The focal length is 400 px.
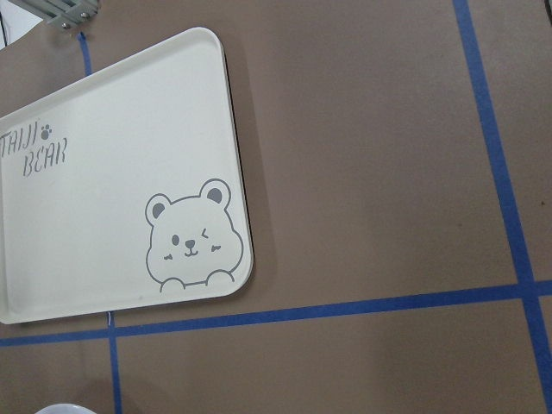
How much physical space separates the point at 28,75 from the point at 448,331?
0.576m

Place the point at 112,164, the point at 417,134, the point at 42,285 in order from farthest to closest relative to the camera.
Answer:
the point at 42,285 → the point at 112,164 → the point at 417,134

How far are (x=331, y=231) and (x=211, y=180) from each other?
131 mm

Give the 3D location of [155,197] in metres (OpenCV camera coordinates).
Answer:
(-0.127, -0.008, 0.418)

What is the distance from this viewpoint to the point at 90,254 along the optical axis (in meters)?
0.450

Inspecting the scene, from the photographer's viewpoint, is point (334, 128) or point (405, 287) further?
point (334, 128)

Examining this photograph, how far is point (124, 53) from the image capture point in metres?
0.454

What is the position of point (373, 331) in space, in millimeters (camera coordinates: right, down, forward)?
(77, 100, 316)

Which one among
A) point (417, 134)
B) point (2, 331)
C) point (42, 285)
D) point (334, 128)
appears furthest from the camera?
point (2, 331)

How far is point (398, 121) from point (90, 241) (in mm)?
353

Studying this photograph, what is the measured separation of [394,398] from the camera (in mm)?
305

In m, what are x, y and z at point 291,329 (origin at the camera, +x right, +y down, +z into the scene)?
(0.012, 0.107, 0.345)

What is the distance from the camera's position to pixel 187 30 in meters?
0.408

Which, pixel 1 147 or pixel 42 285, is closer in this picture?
pixel 42 285

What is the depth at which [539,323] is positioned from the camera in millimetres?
270

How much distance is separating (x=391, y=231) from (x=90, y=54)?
40.8cm

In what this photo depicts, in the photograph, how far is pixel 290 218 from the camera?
0.354 m

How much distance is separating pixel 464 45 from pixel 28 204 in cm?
51.4

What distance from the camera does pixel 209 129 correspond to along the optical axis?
15.60 inches

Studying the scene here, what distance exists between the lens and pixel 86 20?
0.485 m

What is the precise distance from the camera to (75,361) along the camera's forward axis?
45.0cm

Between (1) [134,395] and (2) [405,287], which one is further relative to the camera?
(1) [134,395]

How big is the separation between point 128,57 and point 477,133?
360mm
